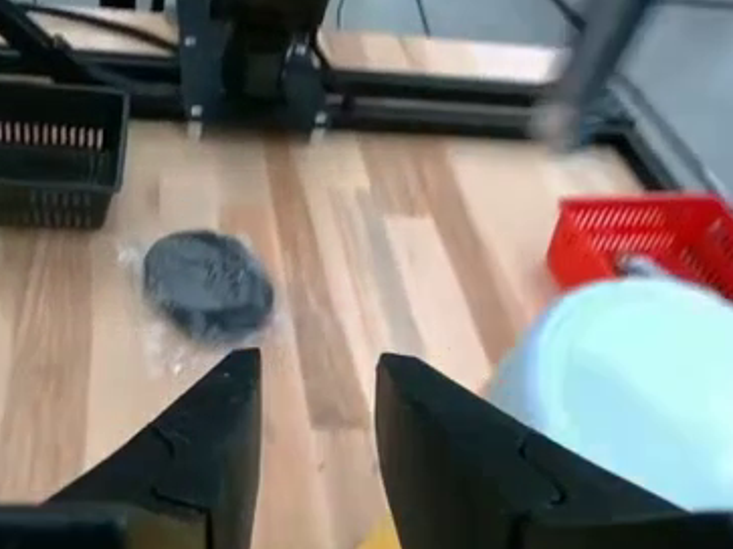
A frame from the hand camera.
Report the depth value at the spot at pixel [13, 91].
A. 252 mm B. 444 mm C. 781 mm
B

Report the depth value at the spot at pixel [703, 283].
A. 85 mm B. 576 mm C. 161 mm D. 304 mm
B

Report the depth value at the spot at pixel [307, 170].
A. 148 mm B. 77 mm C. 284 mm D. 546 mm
D

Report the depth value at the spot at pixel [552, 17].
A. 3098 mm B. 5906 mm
A

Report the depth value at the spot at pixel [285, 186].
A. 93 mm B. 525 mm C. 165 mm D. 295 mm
B

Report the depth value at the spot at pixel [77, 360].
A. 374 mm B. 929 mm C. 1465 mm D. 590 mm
A

